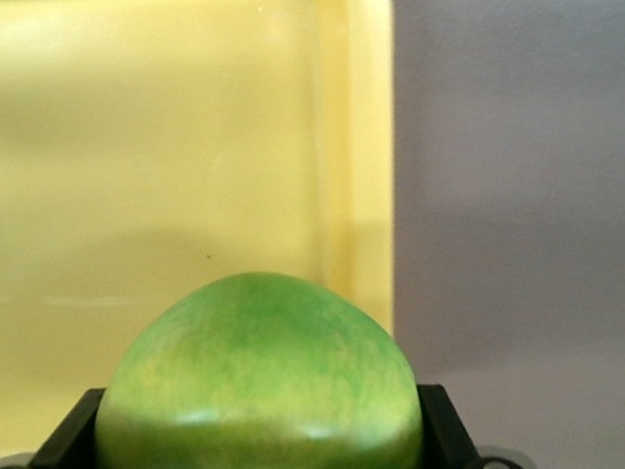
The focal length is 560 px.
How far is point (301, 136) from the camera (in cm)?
20.2
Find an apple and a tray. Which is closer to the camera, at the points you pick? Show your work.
Apple: pixel (260, 419), depth ≈ 11.3 cm
Tray: pixel (58, 139), depth ≈ 20.4 cm
Depths: 11.3 < 20.4
Closer: apple
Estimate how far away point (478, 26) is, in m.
0.20
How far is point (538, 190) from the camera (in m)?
0.22
